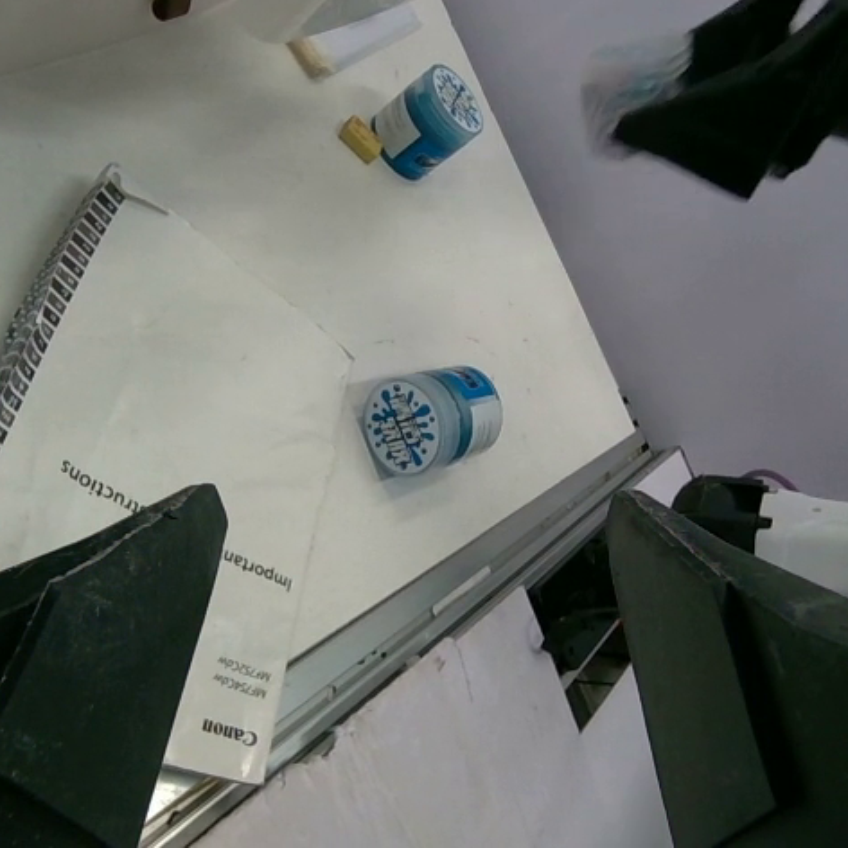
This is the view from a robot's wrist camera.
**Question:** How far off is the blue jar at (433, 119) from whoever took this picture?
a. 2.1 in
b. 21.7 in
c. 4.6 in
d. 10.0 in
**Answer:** b.

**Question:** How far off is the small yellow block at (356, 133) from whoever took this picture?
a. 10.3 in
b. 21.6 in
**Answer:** b.

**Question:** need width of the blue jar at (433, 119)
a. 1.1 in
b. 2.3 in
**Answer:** b.

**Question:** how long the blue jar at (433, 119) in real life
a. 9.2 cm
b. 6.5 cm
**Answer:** a.

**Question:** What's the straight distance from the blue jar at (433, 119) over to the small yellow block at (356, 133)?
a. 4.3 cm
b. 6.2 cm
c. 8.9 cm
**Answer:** b.

